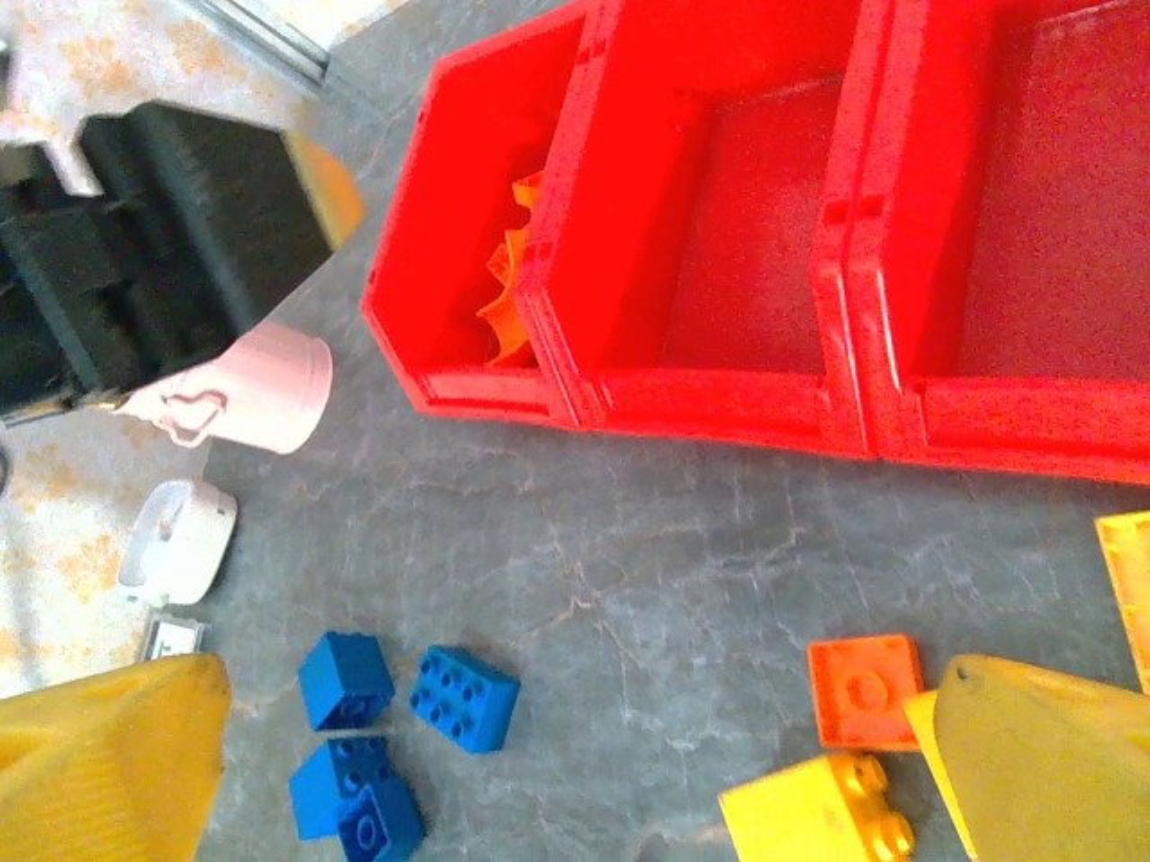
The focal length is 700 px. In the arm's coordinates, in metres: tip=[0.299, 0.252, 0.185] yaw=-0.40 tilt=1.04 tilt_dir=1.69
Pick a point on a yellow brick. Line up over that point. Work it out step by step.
Yellow brick: pixel (818, 818)
Going straight down, the gripper lands at: (910, 700)
Error right in the image ≈ -0.030 m
Error up in the image ≈ -0.030 m
Image right, in the arm's axes = (cos(yaw), sin(yaw)) = (cos(-0.40), sin(-0.40)) = (0.921, -0.389)
Image up, in the arm's axes = (-sin(yaw), cos(yaw)) = (0.389, 0.921)
Move = error right × image right + error up × image up = -0.030 × (0.921, -0.389) + (-0.030) × (0.389, 0.921) = (-0.039, -0.016) m
Goal = tip + move = (0.299, 0.252) + (-0.039, -0.016) = (0.260, 0.236) m
Length of the move = √((-0.039)² + (-0.016)²) = 0.042 m
Lined up before the move (within 0.02 m)? 0.042 ≥ 0.02, so no
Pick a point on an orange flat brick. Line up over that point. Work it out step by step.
Orange flat brick: pixel (866, 692)
Going straight down, the gripper lands at: (910, 700)
Error right in the image ≈ -0.019 m
Error up in the image ≈ 0.003 m
Image right, in the arm's axes = (cos(yaw), sin(yaw)) = (cos(-0.40), sin(-0.40)) = (0.921, -0.389)
Image up, in the arm's axes = (-sin(yaw), cos(yaw)) = (0.389, 0.921)
Move = error right × image right + error up × image up = -0.019 × (0.921, -0.389) + 0.003 × (0.389, 0.921) = (-0.016, 0.010) m
Goal = tip + move = (0.299, 0.252) + (-0.016, 0.010) = (0.283, 0.262) m
Length of the move = √((-0.016)² + 0.010²) = 0.019 m
Lined up before the move (within 0.02 m)? 0.019 < 0.02, so yes
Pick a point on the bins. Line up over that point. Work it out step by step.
Bins: pixel (719, 387)
Going straight down, the gripper lands at: (910, 700)
Error right in the image ≈ -0.041 m
Error up in the image ≈ 0.102 m
Image right, in the arm's axes = (cos(yaw), sin(yaw)) = (cos(-0.40), sin(-0.40)) = (0.921, -0.389)
Image up, in the arm's axes = (-sin(yaw), cos(yaw)) = (0.389, 0.921)
Move = error right × image right + error up × image up = -0.041 × (0.921, -0.389) + 0.102 × (0.389, 0.921) = (0.002, 0.110) m
Goal = tip + move = (0.299, 0.252) + (0.002, 0.110) = (0.301, 0.362) m
Length of the move = √(0.002² + 0.110²) = 0.110 m
Lined up before the move (within 0.02 m)? 0.110 ≥ 0.02, so no
